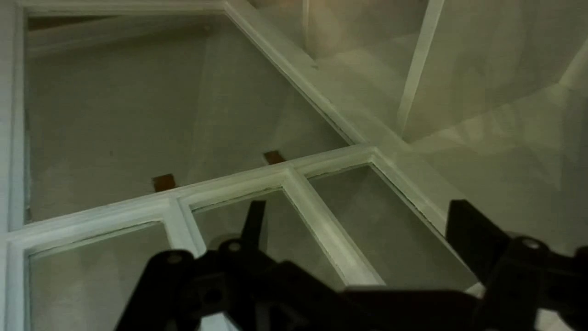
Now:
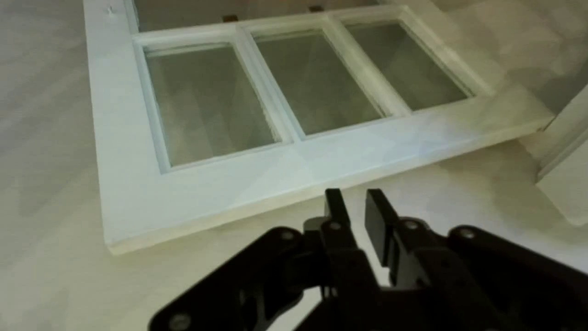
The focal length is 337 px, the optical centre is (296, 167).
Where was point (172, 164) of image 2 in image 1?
out of view
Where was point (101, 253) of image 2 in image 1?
out of view
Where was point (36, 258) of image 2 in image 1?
out of view
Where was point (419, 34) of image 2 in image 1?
[395, 182]
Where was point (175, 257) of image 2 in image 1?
out of view
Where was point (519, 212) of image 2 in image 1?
out of view
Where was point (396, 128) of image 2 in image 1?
out of view
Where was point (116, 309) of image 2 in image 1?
out of view
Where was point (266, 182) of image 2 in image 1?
out of view
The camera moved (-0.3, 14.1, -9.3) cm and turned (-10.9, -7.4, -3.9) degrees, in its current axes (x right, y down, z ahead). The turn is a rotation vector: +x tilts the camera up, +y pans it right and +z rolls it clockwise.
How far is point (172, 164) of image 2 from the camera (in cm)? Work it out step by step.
Match in image 1: out of view, so can't triangulate
Estimated depth ≈ 31.0 cm
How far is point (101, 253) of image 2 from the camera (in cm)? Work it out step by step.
Match in image 1: out of view, so can't triangulate
Estimated depth ≈ 38.9 cm
